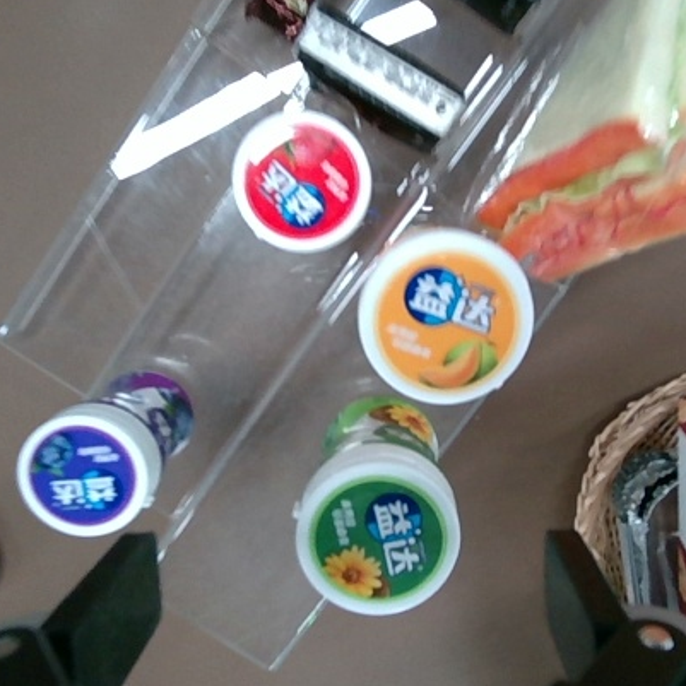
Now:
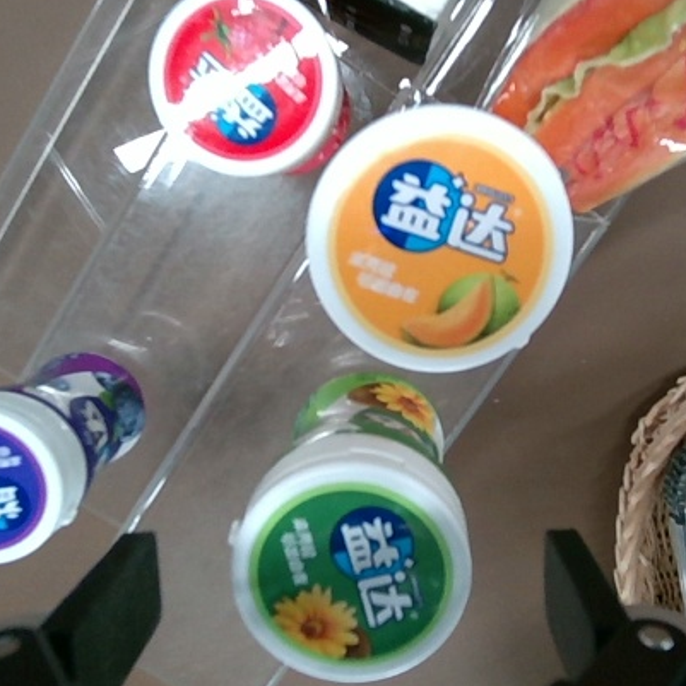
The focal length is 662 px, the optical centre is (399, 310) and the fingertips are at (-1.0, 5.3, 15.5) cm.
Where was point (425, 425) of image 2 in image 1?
[425, 437]
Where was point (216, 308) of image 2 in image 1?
[254, 338]
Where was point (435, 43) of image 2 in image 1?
[440, 149]
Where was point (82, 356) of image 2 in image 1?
[147, 375]
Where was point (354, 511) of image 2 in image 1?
[382, 495]
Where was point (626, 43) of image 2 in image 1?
[574, 186]
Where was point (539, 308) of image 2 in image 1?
[510, 363]
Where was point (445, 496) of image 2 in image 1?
[444, 488]
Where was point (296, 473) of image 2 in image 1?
[343, 469]
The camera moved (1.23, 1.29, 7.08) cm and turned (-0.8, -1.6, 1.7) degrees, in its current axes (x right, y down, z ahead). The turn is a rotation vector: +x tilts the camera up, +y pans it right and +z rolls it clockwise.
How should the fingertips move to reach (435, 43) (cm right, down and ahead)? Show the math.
Match in image 1: (440, 149)
Lens distortion: small
With the camera's turn undone = (440, 149) rotated by (0.8, 1.6, -1.7) degrees = (454, 137)
Parallax in y = 137 - 43 = 94 px
Pixels from centre = 137 - 310 = -173 px
Depth = (focal length × move down - pixels from centre × move ahead) / parallax = (662 × 1.29 - (-173) × 7.08) / 94 = (853.98 - (-1224.84)) / 94 = 2078.82 / 94 = 22.1 cm
Right of the camera = (x - centre x) × depth / focal length = (435 - 399) × 22.1 / 662 = 1.2 cm
Down from the camera = (y - centre y) × depth / focal length = (43 - 310) × 22.1 / 662 = -8.9 cm
Offset = (right, down, depth) - fingertips = (1.2, -8.9, 22.1) - (-1.0, 5.3, 15.5) = (2.2, -14.2, 6.6) cm
Is that point where the fingertips would close? no
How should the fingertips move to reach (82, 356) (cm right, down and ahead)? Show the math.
Match in image 1: (147, 375)
Lens distortion: small
With the camera's turn undone = (147, 375) rotated by (0.8, 1.6, -1.7) degrees = (170, 372)
Parallax in x = 170 - 82 = 88 px
Pixels from centre = 170 - 399 = -229 px
Depth = (focal length × move right - pixels from centre × move ahead) / parallax = (662 × 1.23 - (-229) × 7.08) / 88 = (814.26 - (-1621.32)) / 88 = 2435.58 / 88 = 27.7 cm
Right of the camera = (x - centre x) × depth / focal length = (82 - 399) × 27.7 / 662 = -13.3 cm
Down from the camera = (y - centre y) × depth / focal length = (356 - 310) × 27.7 / 662 = 1.9 cm
Offset = (right, down, depth) - fingertips = (-13.3, 1.9, 27.7) - (-1.0, 5.3, 15.5) = (-12.3, -3.4, 12.2) cm
Is that point where the fingertips would close? no
